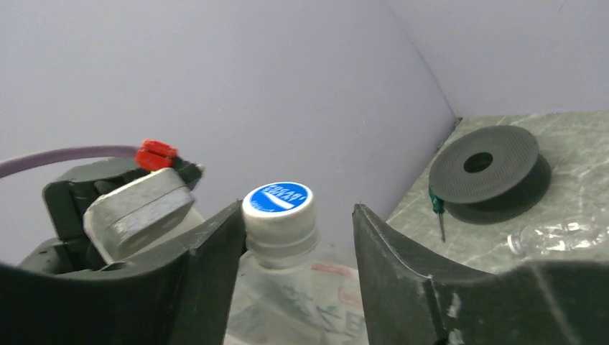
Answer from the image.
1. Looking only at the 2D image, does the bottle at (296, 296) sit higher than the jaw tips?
nope
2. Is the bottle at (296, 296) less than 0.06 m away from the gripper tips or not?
yep
